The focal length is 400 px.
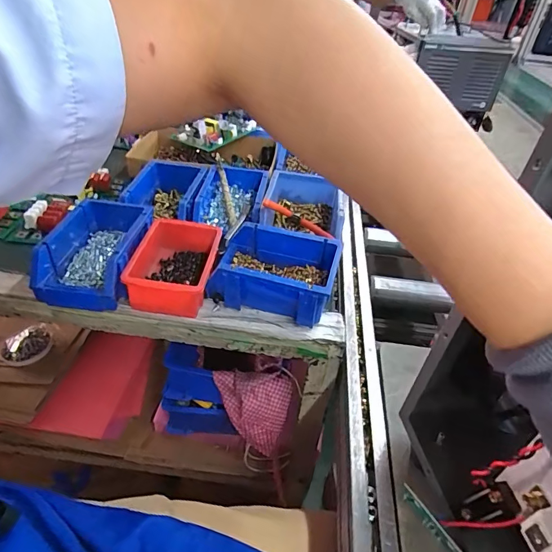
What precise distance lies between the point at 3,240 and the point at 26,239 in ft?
0.104

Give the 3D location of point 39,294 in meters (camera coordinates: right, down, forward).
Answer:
(-0.281, 0.022, 0.474)

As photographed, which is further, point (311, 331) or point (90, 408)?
point (90, 408)

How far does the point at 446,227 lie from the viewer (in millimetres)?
172

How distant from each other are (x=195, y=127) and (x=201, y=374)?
1.485 feet

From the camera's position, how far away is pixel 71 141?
183 millimetres

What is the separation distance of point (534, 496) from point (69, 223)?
61.9 cm

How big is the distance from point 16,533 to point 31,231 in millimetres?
413

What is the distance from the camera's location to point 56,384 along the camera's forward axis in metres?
0.805

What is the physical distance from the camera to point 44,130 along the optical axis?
0.554 ft

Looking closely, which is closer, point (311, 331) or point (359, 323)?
point (311, 331)

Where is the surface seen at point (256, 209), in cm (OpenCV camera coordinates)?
(-3.0, -10.1, 60.9)

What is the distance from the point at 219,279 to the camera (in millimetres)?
494

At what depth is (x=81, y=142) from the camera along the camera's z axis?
7.37 inches

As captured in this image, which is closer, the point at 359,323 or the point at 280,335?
the point at 280,335

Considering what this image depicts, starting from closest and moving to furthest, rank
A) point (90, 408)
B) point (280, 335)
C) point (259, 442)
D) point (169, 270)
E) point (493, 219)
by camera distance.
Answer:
point (493, 219)
point (280, 335)
point (169, 270)
point (259, 442)
point (90, 408)

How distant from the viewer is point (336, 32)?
0.164 metres

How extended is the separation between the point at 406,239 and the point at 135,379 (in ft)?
2.554

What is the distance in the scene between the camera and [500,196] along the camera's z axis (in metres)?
0.160

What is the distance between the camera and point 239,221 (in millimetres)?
632

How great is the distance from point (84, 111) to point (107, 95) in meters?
0.012

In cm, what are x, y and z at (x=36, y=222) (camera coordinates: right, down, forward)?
(-36.3, -8.1, 60.5)

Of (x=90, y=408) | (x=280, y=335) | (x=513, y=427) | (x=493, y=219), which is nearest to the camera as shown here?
(x=493, y=219)
